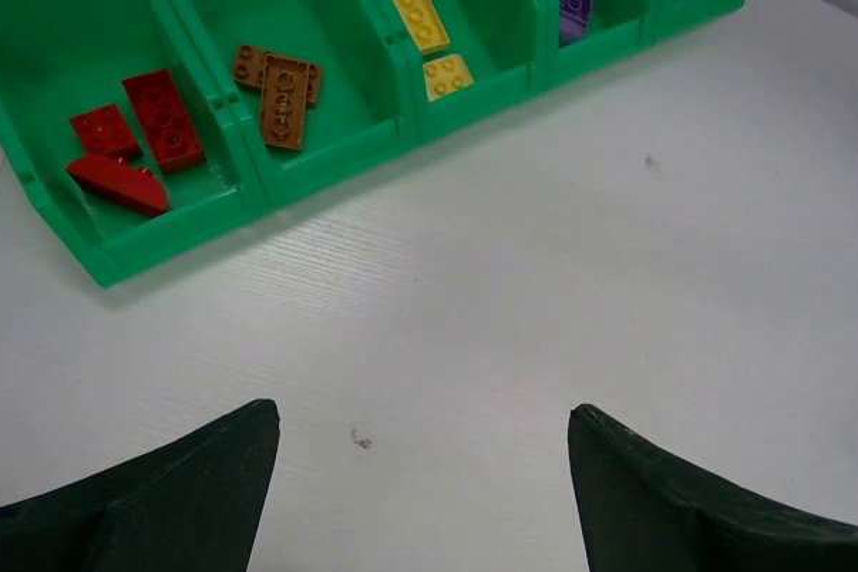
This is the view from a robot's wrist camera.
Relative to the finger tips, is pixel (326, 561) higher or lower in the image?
lower

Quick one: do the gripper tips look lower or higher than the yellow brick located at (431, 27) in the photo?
lower

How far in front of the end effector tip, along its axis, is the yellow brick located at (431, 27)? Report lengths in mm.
398

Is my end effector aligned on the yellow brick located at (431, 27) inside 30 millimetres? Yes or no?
no

